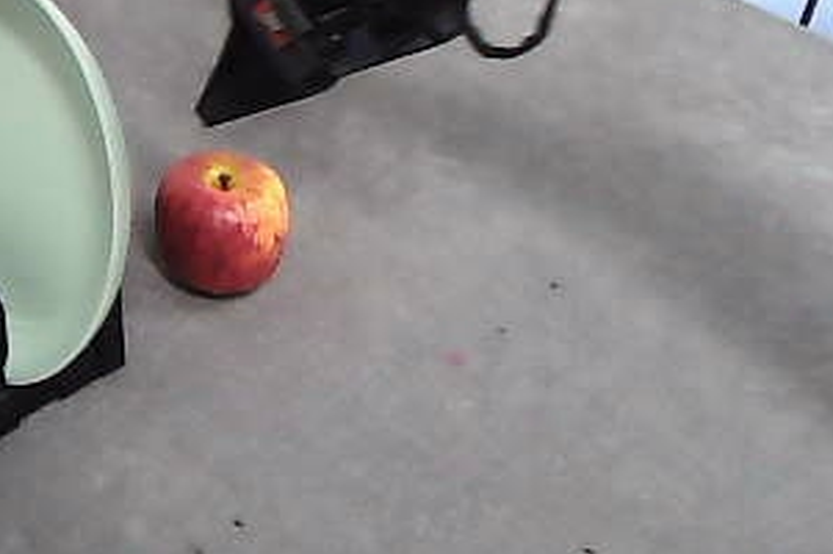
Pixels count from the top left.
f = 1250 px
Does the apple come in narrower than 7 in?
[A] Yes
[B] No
A
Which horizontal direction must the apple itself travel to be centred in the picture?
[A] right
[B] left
A
